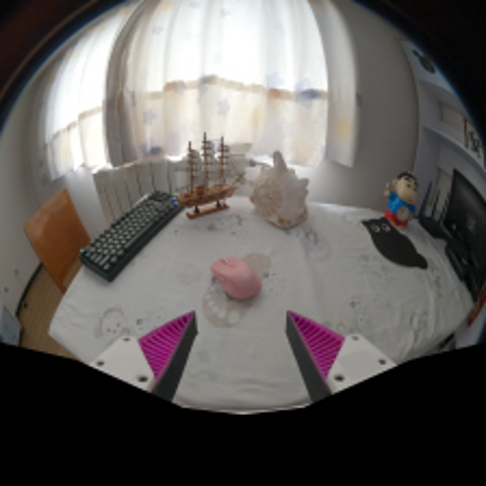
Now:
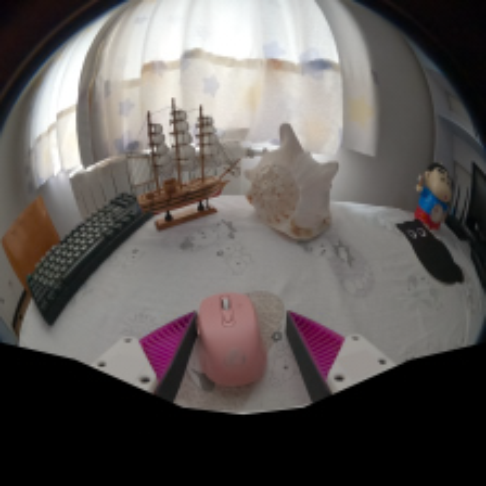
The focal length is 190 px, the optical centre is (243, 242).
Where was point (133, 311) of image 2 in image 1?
[182, 264]
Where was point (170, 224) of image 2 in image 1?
[198, 215]
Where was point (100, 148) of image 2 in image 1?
[129, 152]
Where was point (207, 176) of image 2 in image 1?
[224, 184]
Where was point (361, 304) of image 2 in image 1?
[318, 265]
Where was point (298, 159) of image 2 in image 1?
[284, 175]
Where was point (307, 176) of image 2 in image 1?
[288, 187]
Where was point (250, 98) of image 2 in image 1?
[254, 119]
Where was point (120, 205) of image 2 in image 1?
[157, 200]
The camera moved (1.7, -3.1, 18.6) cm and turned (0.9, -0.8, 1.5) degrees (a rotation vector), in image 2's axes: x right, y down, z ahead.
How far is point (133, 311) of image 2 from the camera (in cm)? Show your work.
Match in image 1: (182, 264)
Lens distortion: too large to triangulate
Depth ≈ 19.7 cm
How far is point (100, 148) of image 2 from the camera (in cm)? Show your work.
Match in image 1: (129, 152)
Lens distortion: too large to triangulate
Depth ≈ 45.6 cm
